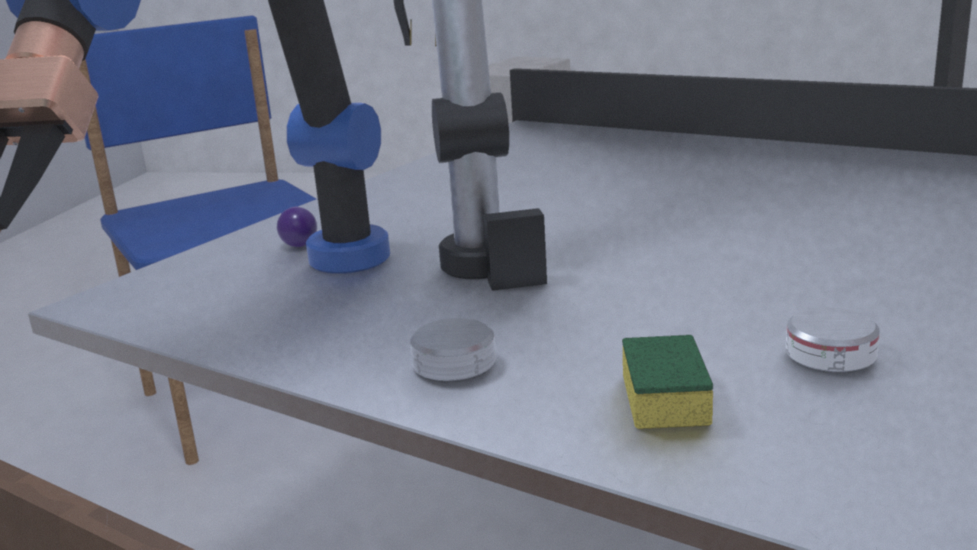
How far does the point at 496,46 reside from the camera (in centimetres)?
384.1

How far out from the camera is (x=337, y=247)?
124.0 cm

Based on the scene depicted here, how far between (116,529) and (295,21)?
2.317ft

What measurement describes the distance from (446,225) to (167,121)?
105.8 centimetres

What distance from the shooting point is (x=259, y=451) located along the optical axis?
205.4cm

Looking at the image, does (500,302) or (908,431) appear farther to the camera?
(500,302)

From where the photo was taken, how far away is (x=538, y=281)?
3.828 feet

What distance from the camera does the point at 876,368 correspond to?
0.916 m

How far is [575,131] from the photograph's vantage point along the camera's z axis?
6.311 feet

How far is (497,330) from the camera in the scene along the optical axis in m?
1.054

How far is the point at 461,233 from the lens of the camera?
1.205m

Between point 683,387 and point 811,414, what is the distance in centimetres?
12.2

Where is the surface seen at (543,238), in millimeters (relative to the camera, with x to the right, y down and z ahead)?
(66, -43, 1148)

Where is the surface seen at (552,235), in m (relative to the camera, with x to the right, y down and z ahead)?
(0.090, -0.055, 1.337)

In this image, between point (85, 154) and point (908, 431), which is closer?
point (908, 431)

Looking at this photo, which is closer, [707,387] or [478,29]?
[707,387]

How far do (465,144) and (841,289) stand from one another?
1.526 ft
